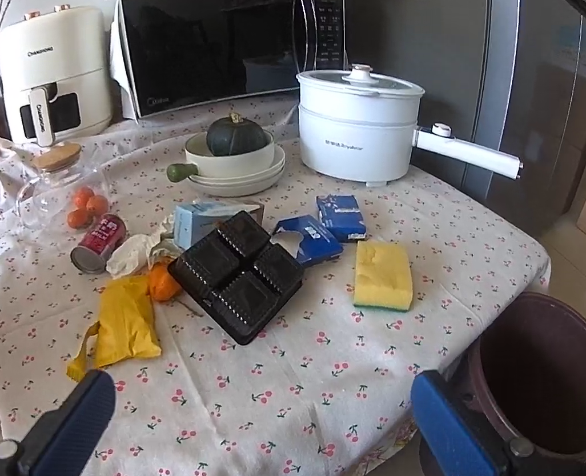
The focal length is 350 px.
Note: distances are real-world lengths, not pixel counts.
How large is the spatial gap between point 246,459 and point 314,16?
0.741m

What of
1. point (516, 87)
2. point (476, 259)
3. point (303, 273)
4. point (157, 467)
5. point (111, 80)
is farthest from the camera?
point (111, 80)

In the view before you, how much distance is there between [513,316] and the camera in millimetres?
441

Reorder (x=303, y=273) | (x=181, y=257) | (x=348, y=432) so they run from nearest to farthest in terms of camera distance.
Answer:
(x=348, y=432) < (x=181, y=257) < (x=303, y=273)

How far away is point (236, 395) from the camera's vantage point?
0.289 meters

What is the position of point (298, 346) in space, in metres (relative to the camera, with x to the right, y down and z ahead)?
(0.006, 0.107, 0.338)

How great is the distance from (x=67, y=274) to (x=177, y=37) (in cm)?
44.1

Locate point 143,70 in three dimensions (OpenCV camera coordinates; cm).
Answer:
(-25.6, -30.4, 53.3)

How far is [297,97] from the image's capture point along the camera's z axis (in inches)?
30.04

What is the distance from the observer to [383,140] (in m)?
0.563

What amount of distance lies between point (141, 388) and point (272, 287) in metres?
0.166

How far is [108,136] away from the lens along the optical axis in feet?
1.961

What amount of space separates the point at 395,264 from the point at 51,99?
2.174 feet

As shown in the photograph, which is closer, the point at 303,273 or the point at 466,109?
the point at 303,273

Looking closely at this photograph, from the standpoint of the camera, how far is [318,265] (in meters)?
0.427

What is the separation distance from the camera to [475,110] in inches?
24.91

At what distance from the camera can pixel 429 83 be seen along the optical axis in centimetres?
71.8

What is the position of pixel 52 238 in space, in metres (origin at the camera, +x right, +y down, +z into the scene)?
(-0.390, -0.009, 0.478)

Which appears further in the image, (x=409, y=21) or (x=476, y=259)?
(x=409, y=21)

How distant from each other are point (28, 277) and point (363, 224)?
0.484 metres

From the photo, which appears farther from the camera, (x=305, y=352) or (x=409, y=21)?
(x=409, y=21)

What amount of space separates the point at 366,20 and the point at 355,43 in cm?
8.7

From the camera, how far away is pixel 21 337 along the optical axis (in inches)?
12.49
